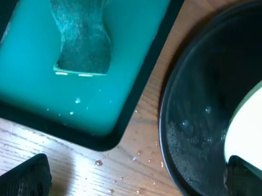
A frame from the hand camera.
40 cm forward along the gripper axis — would that still leave it short of the sponge at [81, 25]? Return a boolean. false
Is the sponge at [81, 25] left or right of the gripper, and by how much? Tell me briefly. Looks like 6.6 cm to the left.
